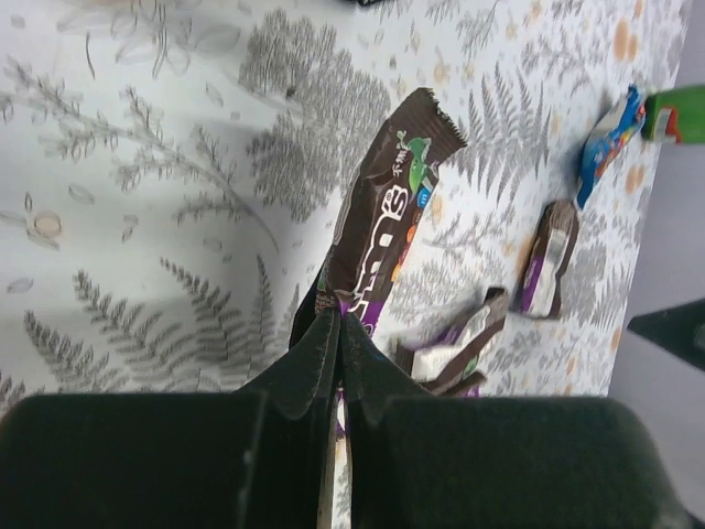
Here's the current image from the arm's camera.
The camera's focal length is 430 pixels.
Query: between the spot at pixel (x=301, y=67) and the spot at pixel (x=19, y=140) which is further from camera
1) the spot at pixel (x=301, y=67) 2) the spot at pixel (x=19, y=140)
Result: 1
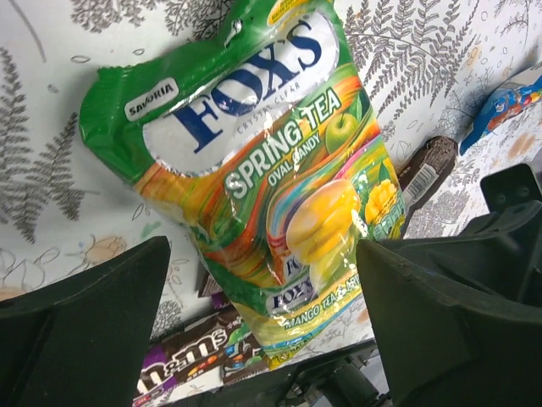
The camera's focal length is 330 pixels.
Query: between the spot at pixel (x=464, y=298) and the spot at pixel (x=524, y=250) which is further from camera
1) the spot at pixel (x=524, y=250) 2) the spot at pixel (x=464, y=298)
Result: 1
